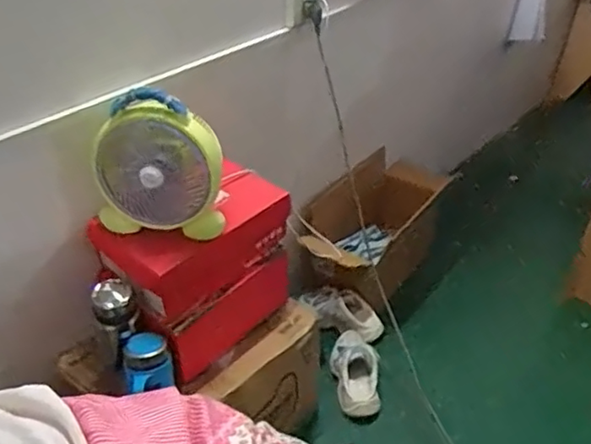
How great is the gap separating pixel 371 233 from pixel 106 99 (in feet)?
3.179

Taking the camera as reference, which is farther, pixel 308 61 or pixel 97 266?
pixel 308 61

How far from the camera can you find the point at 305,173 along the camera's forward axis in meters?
1.678

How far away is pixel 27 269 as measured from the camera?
1.217 metres

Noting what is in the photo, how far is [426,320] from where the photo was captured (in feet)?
5.557

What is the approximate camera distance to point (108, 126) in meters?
1.025

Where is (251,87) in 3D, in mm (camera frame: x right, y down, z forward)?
(-105, -319, 1471)

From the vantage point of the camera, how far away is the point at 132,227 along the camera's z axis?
111.4 cm

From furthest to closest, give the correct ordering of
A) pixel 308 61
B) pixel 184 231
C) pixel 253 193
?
1. pixel 308 61
2. pixel 253 193
3. pixel 184 231

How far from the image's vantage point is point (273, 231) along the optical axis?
4.031ft

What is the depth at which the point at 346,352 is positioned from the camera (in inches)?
58.52

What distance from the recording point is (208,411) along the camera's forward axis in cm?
35.9

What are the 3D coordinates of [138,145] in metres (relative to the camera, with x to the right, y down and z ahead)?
(-0.265, -0.128, 1.047)

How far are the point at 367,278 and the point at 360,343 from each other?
167 mm

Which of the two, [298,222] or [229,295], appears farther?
[298,222]

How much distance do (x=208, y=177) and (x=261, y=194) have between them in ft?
0.520

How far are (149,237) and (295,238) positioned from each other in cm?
60.3

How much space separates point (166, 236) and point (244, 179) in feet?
0.707

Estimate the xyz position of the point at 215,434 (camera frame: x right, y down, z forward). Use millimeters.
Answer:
(-45, 119, 344)

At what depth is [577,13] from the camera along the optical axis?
2344 mm

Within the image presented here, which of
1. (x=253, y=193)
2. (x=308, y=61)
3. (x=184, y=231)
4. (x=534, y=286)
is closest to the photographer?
(x=184, y=231)

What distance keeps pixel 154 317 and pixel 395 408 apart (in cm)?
63.1
